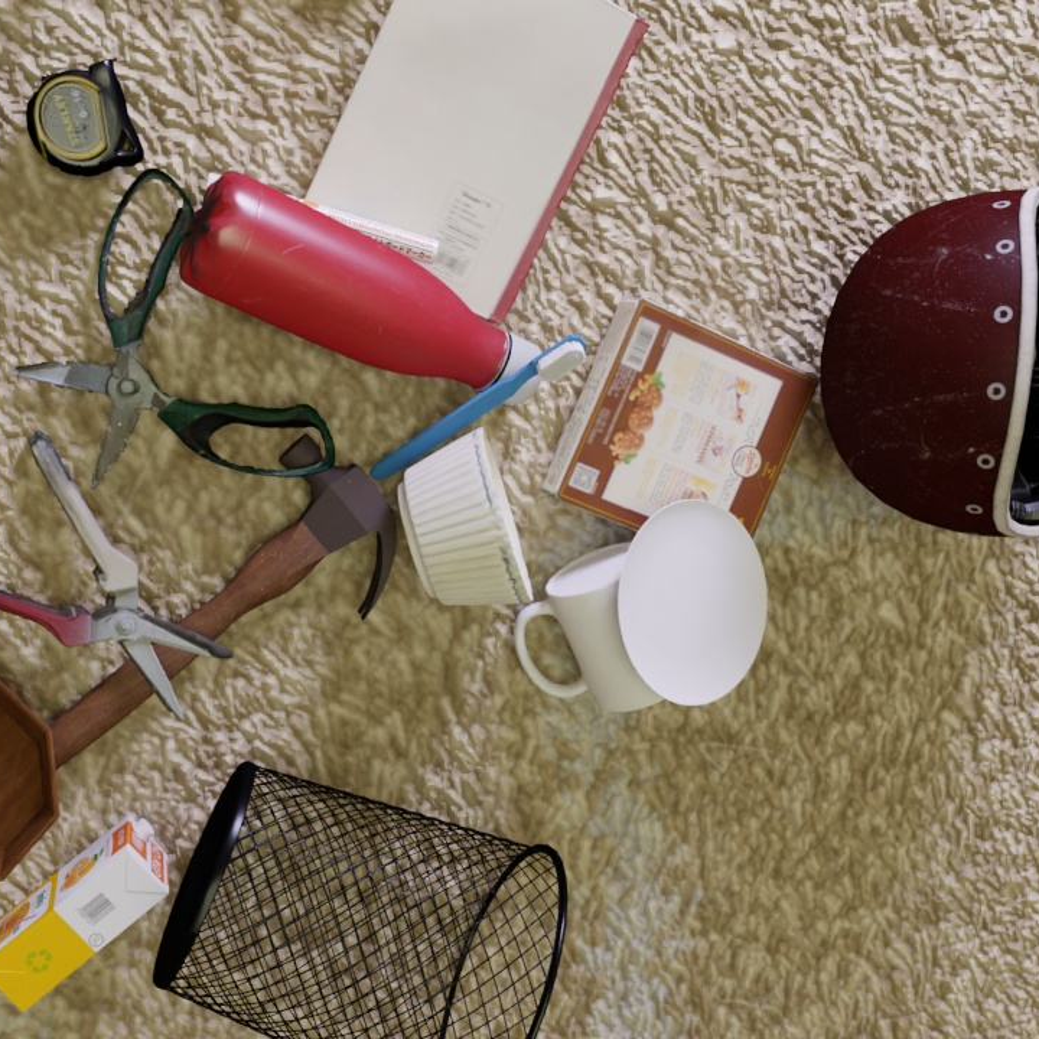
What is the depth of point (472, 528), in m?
0.81
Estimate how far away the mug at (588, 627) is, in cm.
89.8
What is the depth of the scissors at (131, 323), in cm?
81.5
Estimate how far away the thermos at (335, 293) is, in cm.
81.5
